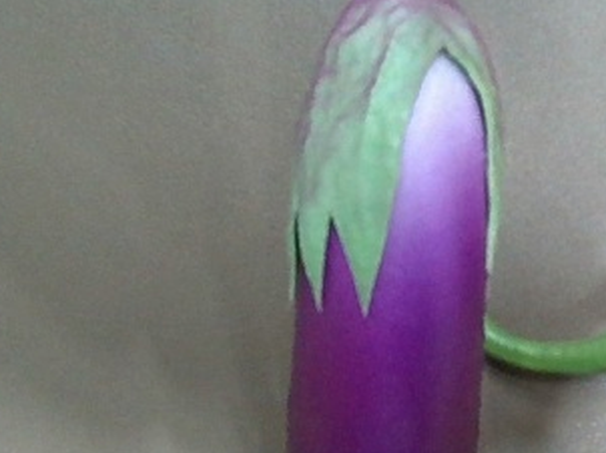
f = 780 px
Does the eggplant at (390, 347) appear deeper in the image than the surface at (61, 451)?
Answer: no
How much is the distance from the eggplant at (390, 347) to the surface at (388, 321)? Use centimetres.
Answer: 0.4 cm
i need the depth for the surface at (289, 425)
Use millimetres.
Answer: 135 mm
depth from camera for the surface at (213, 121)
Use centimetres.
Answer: 16.3 cm
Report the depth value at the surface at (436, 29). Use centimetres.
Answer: 11.7 cm
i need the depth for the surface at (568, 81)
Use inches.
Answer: 5.9 in
